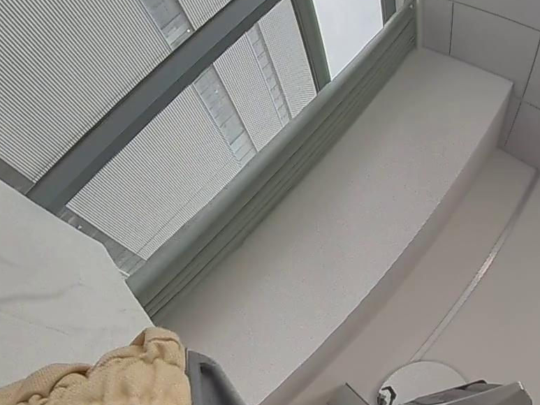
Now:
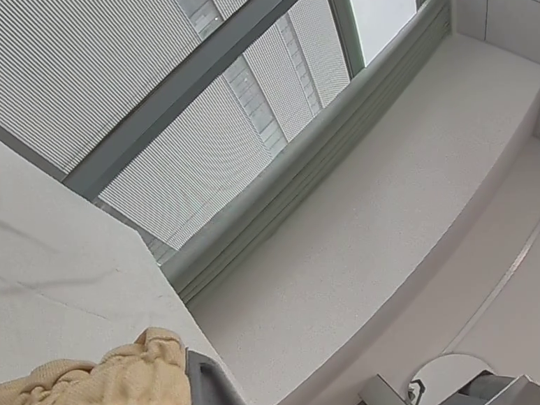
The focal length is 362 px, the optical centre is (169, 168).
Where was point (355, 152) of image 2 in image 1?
[320, 164]
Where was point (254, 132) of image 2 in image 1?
[224, 143]
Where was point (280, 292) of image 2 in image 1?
[247, 304]
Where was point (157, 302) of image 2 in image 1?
[121, 316]
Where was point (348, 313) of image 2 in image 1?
[315, 323]
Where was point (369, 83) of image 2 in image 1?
[335, 95]
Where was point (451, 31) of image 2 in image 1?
[416, 46]
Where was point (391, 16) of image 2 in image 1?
[358, 30]
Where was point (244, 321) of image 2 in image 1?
[210, 333]
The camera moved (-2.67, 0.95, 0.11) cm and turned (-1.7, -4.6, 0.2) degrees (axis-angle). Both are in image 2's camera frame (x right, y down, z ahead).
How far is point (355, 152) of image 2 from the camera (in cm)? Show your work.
In image 1: (320, 164)
Lens distortion: too large to triangulate
Depth by eye ≈ 212.4 cm
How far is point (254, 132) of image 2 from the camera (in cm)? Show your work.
In image 1: (224, 143)
Lens distortion: small
With the camera's turn undone = (224, 143) rotated by (1.7, 4.6, -0.2) degrees = (254, 131)
Parallax in y = 131 − 132 = -1 px, too small to triangulate
Depth by eye ≈ 189.7 cm
